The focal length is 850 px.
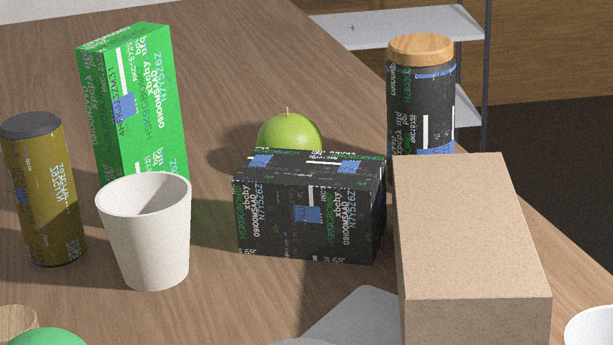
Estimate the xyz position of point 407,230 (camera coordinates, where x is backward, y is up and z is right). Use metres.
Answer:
(-0.645, -0.044, 0.077)

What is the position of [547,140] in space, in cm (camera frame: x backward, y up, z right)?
(-280.8, 10.6, 79.8)

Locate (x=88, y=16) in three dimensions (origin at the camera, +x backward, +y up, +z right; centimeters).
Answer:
(-150.3, 27.6, -38.6)

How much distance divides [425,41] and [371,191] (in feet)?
0.585

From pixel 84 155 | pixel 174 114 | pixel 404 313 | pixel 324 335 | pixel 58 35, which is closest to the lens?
pixel 404 313

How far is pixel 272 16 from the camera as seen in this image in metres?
1.433

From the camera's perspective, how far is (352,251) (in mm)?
735

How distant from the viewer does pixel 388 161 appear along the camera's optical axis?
0.849 meters

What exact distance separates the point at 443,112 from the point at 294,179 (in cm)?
17.0

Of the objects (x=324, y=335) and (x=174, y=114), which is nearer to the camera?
(x=324, y=335)

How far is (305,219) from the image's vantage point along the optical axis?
2.404ft

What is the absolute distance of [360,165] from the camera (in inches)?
29.32

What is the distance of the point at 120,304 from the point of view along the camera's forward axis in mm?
708

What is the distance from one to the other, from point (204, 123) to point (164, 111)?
229 mm

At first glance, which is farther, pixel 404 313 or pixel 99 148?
pixel 99 148

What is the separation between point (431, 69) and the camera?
782 millimetres

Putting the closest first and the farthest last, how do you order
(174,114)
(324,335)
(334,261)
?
(324,335) < (334,261) < (174,114)

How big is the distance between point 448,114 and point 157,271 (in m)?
0.310

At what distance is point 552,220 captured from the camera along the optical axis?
235.0 cm

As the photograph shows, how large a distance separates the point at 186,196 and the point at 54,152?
0.403ft

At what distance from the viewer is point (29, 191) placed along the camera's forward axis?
726 mm

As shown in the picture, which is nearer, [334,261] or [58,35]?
[334,261]

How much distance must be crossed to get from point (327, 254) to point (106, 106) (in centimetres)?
23.6
